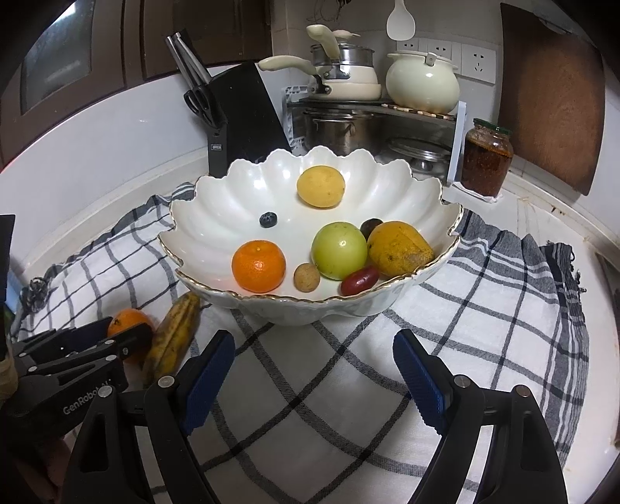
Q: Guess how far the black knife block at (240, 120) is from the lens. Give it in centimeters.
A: About 36.3 cm from the camera.
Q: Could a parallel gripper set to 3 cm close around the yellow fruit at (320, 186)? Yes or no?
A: no
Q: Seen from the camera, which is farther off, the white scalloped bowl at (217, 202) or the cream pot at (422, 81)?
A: The cream pot is further away.
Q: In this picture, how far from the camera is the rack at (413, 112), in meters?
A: Looks like 0.338 m.
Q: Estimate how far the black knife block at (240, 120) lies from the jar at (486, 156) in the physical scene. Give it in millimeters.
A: About 450 mm, straight-line.
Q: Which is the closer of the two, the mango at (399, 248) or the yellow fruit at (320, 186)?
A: The mango.
